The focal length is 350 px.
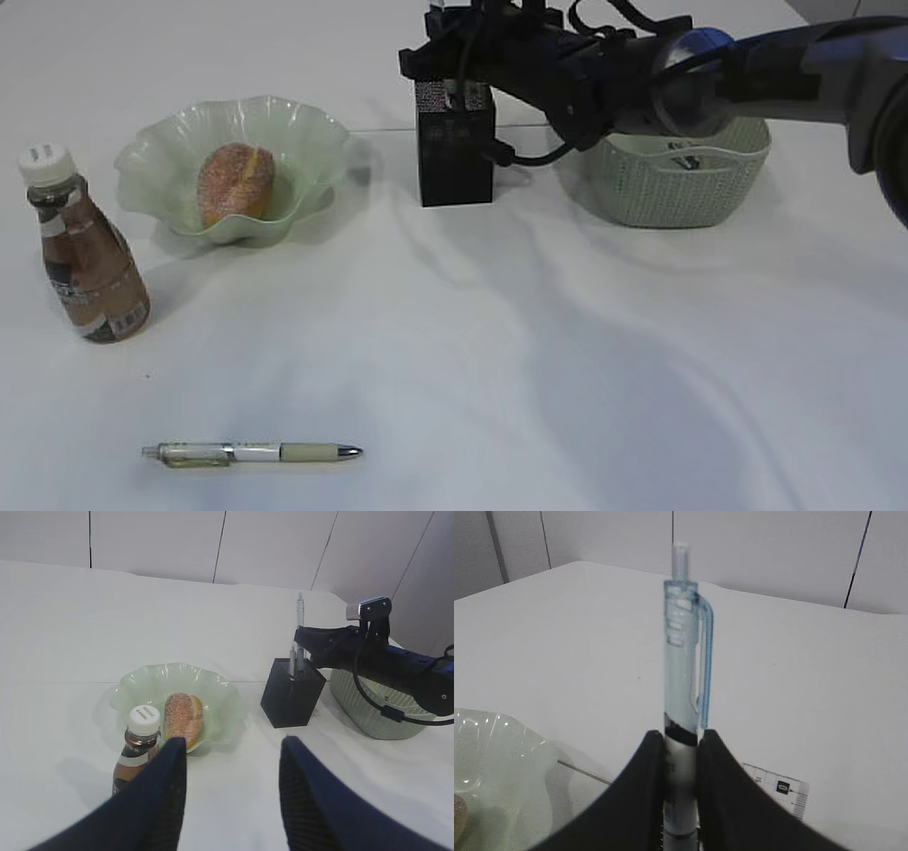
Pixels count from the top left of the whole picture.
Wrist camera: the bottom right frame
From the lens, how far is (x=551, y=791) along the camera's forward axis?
0.312m

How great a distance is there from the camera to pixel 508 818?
0.279 metres

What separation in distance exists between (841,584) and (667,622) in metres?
0.687

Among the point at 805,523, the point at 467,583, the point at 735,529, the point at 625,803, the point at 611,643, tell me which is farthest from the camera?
the point at 467,583

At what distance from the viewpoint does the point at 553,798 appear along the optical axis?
1.001ft

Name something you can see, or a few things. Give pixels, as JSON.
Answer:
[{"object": "clear blue pen", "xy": [682, 652]}]

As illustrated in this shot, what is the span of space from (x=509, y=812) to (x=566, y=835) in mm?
262

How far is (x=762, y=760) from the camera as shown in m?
0.345

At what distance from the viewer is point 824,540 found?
2.211 ft

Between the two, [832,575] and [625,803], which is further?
[832,575]

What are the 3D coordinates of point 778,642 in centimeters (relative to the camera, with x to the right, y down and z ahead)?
(15.6, -4.1, 56.4)

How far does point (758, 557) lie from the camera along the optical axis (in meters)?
0.749

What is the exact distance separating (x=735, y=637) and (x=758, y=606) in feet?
0.497

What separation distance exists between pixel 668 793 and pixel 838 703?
1.201 ft

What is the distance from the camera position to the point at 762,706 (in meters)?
0.418

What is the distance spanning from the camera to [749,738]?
370mm

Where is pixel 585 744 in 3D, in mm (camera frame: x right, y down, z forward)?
(-101, 80, 362)

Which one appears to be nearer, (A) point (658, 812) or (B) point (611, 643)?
(A) point (658, 812)
